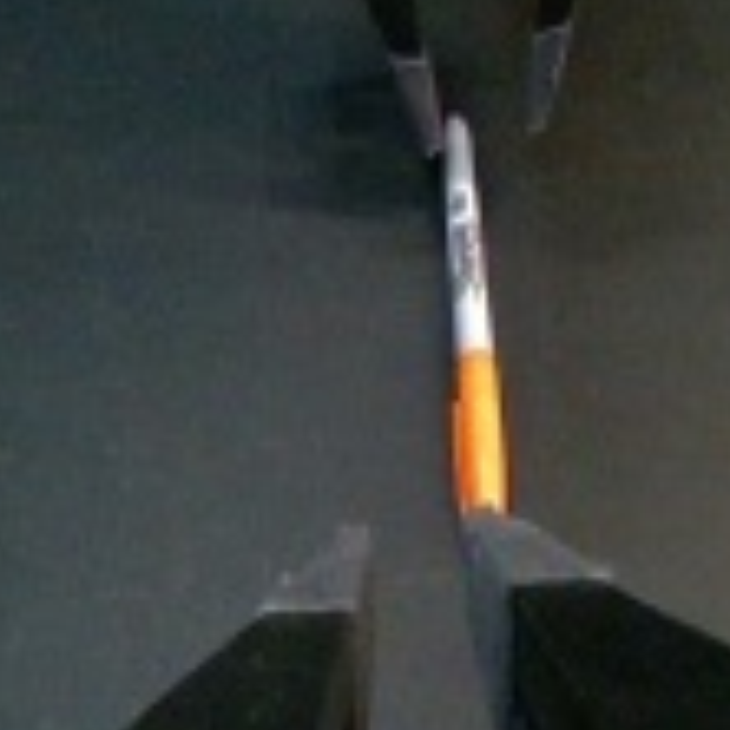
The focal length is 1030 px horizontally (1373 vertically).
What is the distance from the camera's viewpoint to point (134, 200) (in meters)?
0.376

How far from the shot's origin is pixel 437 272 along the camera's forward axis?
14.31 inches

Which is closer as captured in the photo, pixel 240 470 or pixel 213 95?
pixel 240 470

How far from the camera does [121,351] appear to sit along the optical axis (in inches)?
13.65

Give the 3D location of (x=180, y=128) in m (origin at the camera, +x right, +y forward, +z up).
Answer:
(-0.069, 0.392, 0.067)

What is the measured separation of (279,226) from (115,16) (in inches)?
4.25

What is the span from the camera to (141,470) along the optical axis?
32.7cm

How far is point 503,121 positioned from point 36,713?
9.09 inches

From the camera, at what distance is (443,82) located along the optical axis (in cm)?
40.6

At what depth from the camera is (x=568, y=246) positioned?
0.370 metres

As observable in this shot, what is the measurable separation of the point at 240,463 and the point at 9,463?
7.3 cm

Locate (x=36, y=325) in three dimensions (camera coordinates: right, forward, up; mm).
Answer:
(-111, 351, 10)

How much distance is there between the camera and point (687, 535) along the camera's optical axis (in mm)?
319

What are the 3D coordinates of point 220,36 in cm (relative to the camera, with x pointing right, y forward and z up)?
(-5.7, 41.4, 9.8)

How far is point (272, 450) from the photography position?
0.331 m

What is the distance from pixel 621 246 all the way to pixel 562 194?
1.07 inches

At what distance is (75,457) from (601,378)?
173 millimetres

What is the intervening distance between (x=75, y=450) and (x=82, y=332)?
35mm

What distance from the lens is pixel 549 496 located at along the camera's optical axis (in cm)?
32.5
